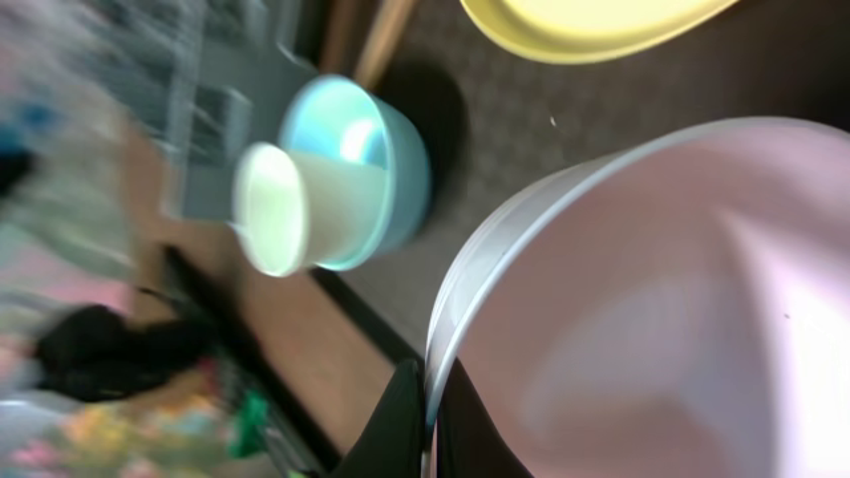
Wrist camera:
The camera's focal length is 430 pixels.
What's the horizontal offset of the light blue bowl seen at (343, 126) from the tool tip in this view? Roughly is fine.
Close to 6 centimeters left.

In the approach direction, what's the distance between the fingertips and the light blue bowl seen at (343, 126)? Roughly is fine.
Around 25 centimeters forward.

